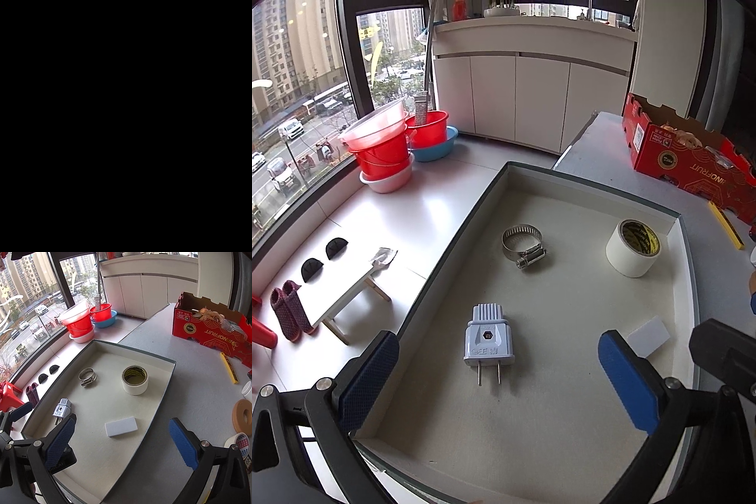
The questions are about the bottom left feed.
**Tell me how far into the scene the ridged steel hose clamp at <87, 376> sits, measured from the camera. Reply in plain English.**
The ridged steel hose clamp at <87, 376> sits 25.0 centimetres from the camera.

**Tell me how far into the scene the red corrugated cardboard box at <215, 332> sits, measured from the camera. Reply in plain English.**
The red corrugated cardboard box at <215, 332> sits 22.6 centimetres from the camera.

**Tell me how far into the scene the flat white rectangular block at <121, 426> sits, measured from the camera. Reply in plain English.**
The flat white rectangular block at <121, 426> sits 17.4 centimetres from the camera.

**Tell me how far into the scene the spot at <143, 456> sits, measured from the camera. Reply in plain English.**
The spot at <143, 456> sits 15.5 centimetres from the camera.

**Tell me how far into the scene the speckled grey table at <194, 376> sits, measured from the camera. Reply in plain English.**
The speckled grey table at <194, 376> sits 22.6 centimetres from the camera.

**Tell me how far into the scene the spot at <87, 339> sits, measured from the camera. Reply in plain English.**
The spot at <87, 339> sits 125.0 centimetres from the camera.

